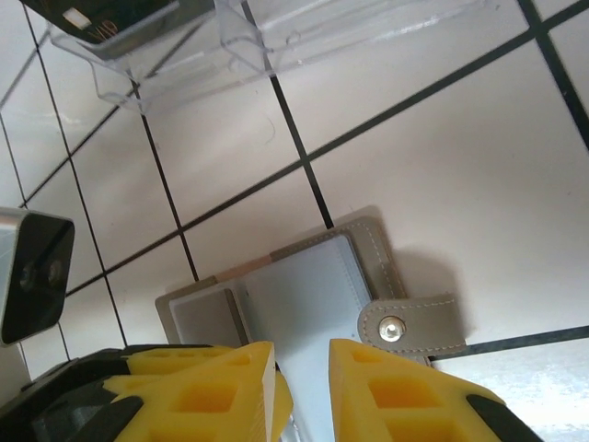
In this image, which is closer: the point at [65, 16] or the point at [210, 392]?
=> the point at [210, 392]
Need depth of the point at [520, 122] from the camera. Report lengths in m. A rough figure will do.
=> 0.13 m
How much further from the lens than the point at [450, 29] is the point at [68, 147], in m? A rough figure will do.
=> 0.16 m
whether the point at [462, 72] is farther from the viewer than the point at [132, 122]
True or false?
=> false
